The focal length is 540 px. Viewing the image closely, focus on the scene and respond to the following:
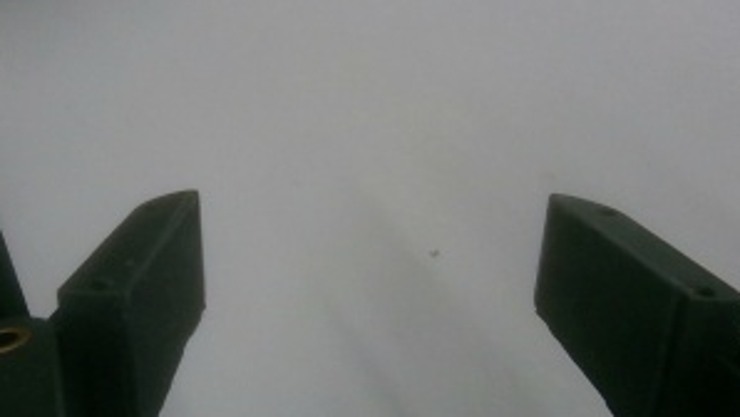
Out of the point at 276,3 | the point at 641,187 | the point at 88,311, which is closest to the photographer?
the point at 88,311

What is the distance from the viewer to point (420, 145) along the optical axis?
229 millimetres

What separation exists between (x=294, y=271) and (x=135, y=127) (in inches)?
4.20

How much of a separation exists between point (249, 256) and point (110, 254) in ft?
0.43

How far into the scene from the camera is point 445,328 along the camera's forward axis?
191mm

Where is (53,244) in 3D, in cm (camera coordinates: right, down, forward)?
(-13.0, 1.5, 21.1)

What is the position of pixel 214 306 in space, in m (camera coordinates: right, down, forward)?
(-0.058, 0.036, 0.197)

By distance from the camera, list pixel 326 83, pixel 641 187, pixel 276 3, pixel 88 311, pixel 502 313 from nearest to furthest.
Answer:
pixel 88 311
pixel 502 313
pixel 641 187
pixel 326 83
pixel 276 3

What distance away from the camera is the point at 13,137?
23.8 centimetres

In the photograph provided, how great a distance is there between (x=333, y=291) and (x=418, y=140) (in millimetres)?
75

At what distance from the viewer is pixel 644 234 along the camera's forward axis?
0.09 meters

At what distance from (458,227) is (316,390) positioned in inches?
3.13

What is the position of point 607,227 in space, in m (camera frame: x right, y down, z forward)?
(0.037, 0.003, 0.089)

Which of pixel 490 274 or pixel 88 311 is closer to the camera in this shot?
pixel 88 311

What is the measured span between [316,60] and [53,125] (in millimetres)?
129

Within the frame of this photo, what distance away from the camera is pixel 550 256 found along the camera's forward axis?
102 millimetres

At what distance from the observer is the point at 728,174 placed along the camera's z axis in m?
0.22

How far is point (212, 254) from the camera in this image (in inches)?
8.16

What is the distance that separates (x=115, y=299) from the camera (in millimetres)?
65

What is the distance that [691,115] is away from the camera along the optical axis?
23.2cm

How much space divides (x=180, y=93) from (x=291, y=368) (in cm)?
14.2

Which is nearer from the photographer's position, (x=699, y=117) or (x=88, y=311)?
(x=88, y=311)
